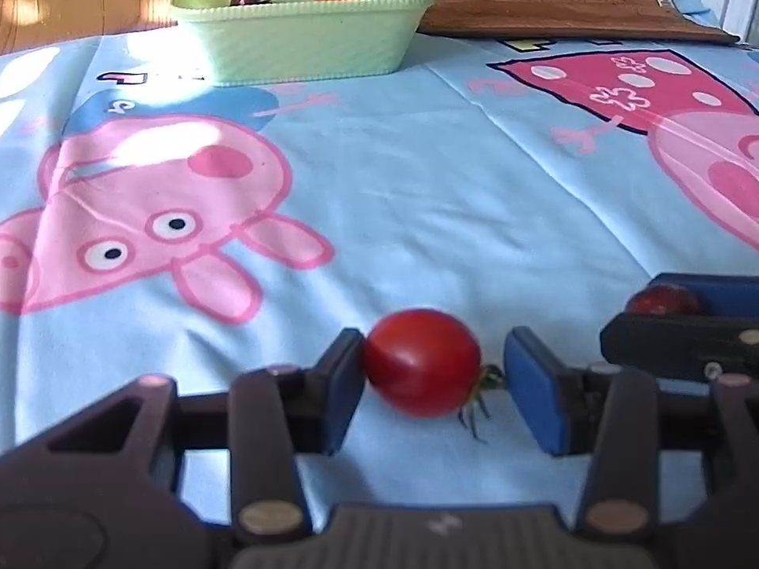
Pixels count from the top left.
- distant one of the cartoon-print cloth near (30, 231), the red tomato near (423, 359): The cartoon-print cloth
- the pale green tray near (287, 40) depth estimate: 33.7 centimetres
- width of the red tomato near (423, 359) in scene: 2.9 centimetres
